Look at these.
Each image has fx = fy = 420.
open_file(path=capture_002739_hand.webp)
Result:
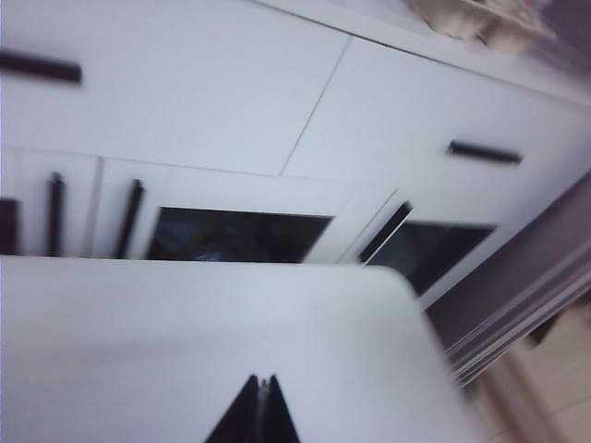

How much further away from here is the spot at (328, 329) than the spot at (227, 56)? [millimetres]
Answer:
171 millimetres
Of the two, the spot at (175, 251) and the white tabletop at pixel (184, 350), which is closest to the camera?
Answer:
The white tabletop at pixel (184, 350)
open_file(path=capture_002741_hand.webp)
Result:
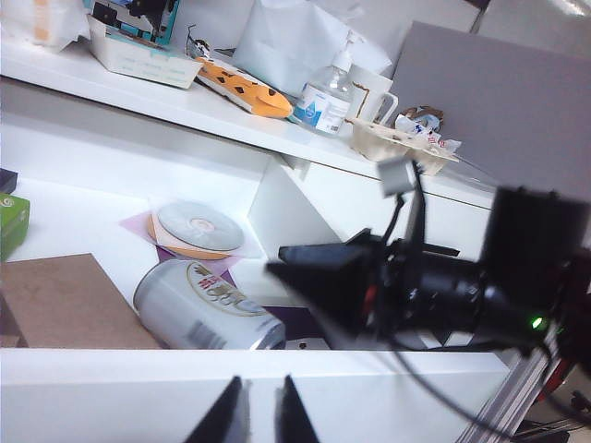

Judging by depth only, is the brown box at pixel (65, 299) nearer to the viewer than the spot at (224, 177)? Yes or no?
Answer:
Yes
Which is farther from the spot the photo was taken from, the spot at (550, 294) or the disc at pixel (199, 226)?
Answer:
The disc at pixel (199, 226)
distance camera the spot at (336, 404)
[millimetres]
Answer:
239 millimetres
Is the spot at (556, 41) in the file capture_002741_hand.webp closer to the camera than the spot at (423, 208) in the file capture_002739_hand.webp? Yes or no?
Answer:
No
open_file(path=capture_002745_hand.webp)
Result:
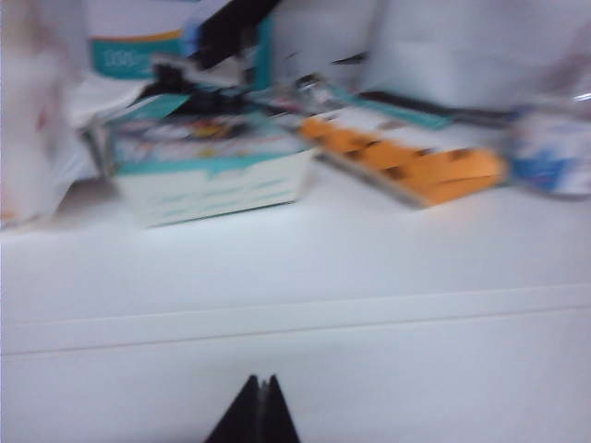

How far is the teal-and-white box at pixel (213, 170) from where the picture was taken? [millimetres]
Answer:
233 millimetres
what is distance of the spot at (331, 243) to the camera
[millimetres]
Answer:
232 millimetres
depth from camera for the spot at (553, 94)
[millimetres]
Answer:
307 millimetres
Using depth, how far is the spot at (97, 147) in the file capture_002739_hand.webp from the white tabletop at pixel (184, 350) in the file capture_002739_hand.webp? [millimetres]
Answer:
225 millimetres
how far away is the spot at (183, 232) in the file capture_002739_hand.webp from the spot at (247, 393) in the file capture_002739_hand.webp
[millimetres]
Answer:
486 millimetres
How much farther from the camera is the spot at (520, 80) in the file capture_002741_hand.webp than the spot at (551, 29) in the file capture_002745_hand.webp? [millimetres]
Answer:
579 millimetres
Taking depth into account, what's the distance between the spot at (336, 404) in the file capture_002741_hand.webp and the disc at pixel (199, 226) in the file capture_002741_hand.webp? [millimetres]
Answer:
384 millimetres
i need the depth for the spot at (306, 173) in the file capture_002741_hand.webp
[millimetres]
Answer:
597 millimetres
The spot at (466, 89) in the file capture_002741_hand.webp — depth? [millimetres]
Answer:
1086 millimetres
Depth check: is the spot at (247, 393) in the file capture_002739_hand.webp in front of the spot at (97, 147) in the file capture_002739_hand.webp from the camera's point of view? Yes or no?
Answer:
Yes
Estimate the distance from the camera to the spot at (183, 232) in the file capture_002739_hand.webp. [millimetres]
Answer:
551 millimetres
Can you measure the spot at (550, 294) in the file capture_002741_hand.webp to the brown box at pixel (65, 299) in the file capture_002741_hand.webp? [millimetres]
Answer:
350 millimetres
